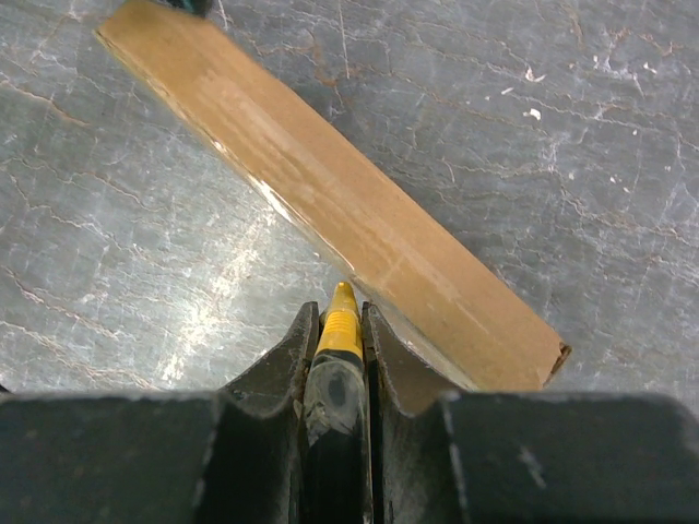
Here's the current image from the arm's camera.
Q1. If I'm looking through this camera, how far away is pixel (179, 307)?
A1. 0.284 metres.

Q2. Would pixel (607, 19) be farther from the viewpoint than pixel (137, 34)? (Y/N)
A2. Y.

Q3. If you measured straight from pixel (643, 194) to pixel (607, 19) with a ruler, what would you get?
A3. 0.114 metres.

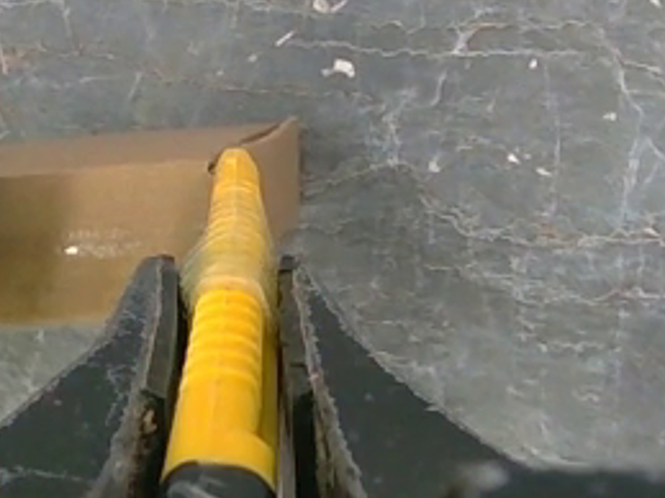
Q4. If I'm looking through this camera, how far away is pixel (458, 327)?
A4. 0.331 metres.

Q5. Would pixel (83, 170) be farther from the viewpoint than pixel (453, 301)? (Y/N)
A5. N.

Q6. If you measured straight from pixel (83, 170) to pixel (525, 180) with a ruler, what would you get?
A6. 0.172 metres.

